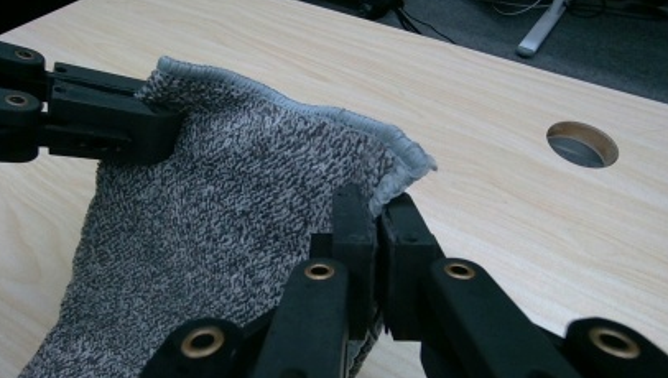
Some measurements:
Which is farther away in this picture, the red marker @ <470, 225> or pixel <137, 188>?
no red marker in view

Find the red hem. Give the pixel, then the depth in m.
no red hem in this image

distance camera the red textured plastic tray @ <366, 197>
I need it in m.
no red textured plastic tray visible

